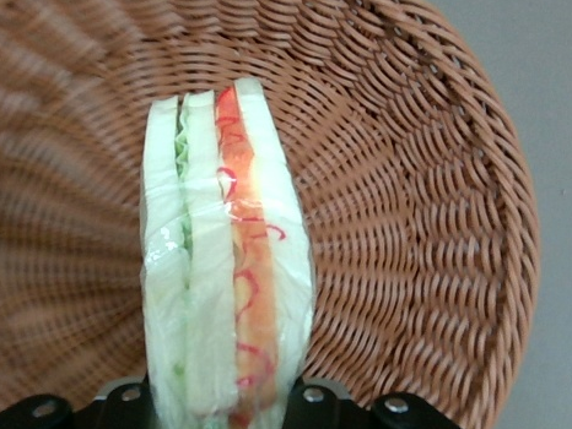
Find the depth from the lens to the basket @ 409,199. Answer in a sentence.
From the viewpoint of this photo, the basket @ 409,199 is 251 millimeters away.

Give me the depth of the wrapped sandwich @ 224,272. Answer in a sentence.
The wrapped sandwich @ 224,272 sits 136 millimeters from the camera.

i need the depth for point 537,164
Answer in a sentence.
By my estimate, point 537,164 is 276 millimeters from the camera.

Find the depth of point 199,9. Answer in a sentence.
Point 199,9 sits 216 millimeters from the camera.

